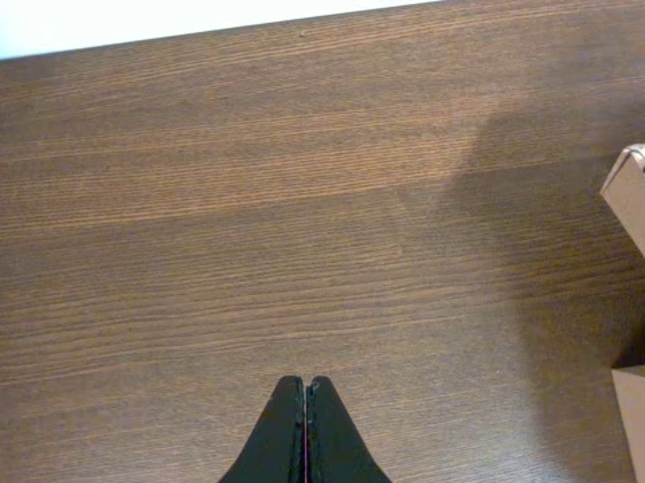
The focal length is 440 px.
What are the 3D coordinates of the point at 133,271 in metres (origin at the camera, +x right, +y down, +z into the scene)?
(-0.141, 0.023, 0.322)

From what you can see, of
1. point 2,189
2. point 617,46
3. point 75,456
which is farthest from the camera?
point 617,46

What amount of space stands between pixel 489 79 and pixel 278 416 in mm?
353

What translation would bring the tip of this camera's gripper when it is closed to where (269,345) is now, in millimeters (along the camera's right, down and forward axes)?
(-35, 42, 222)

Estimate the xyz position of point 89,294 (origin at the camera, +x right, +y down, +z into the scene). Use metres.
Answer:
(-0.173, 0.040, 0.319)

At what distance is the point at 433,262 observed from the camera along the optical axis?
33.0cm

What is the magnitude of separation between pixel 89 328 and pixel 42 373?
46 mm

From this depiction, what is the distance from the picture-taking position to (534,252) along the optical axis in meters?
0.33

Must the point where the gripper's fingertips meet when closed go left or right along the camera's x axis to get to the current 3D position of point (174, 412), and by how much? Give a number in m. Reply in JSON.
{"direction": "left", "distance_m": 0.103}

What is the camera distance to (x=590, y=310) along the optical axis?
328mm

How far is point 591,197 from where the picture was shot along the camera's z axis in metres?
0.34

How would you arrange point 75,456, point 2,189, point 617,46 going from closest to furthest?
1. point 75,456
2. point 2,189
3. point 617,46

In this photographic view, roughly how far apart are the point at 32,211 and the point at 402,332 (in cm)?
29.5

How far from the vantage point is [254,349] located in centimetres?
31.6

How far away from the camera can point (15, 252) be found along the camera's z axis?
1.055 feet

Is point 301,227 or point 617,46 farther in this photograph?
point 617,46

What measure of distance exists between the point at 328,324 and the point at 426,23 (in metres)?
0.26

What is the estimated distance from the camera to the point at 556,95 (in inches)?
13.92

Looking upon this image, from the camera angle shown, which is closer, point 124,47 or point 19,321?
point 19,321

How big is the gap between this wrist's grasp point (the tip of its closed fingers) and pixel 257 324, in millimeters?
230

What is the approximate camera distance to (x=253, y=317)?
0.32 meters

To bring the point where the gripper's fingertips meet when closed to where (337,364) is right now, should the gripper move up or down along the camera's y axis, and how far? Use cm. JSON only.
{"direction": "down", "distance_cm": 5.5}

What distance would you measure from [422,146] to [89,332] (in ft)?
0.94

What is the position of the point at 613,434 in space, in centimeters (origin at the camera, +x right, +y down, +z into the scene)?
(20.9, 13.8, 31.5)

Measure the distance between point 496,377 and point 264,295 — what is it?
180mm

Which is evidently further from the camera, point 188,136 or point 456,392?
point 188,136

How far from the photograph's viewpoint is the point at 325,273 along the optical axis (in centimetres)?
32.6
